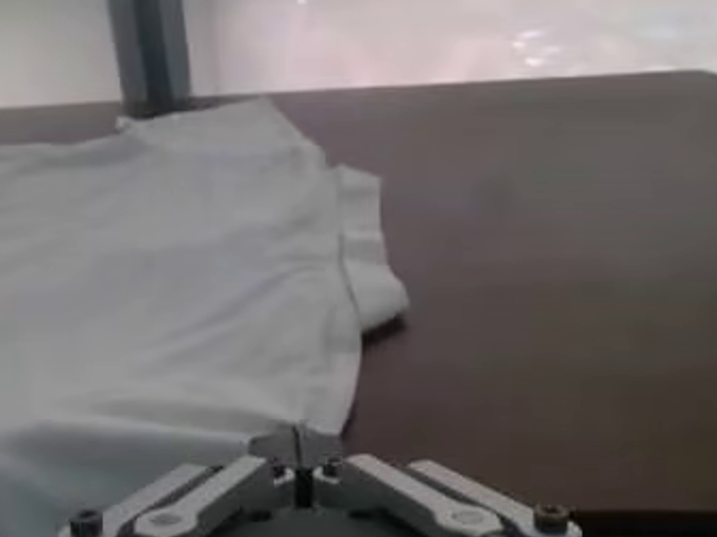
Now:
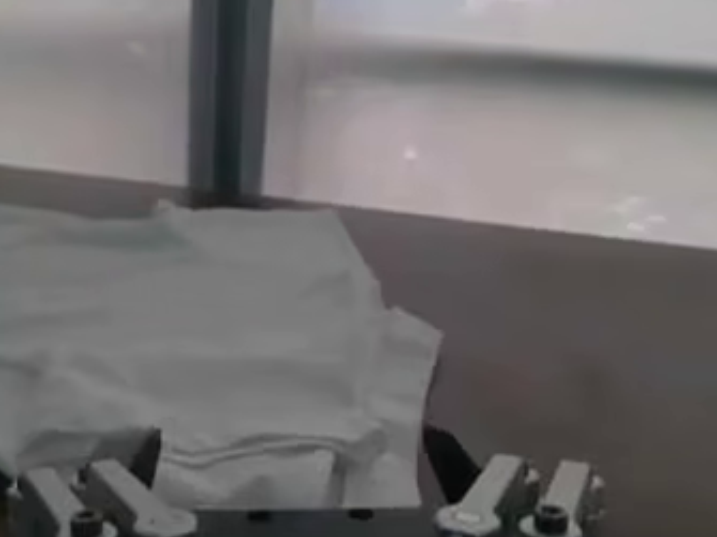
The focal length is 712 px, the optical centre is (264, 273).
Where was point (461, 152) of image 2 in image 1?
[362, 21]
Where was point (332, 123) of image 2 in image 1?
[243, 15]
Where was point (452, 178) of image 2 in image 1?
[358, 46]
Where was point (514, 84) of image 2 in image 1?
out of view
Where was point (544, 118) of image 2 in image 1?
out of view
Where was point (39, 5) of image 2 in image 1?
out of view
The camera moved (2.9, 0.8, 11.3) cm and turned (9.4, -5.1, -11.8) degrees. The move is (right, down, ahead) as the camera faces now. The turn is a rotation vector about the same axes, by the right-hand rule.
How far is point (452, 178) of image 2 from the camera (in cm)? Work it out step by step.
Match in image 1: (358, 46)
Lens distortion: small
Without the rotation = (358, 46) rotated by (-9.4, 5.1, 11.8) degrees = (451, 195)
Parallax in y = 195 − 178 = 17 px
Pixels from centre = 195 − 273 = -78 px
Depth = (focal length × move down − pixels from centre × move ahead) ÷ parallax = (712 × 0.8 − (-78) × 11.3) ÷ 17 = (569.6 − (-881.4)) ÷ 17 = 1451 ÷ 17 = 85.4 cm
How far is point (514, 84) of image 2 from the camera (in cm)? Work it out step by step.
Match in image 1: out of view, so can't triangulate
Depth by eye ≈ 80.0 cm
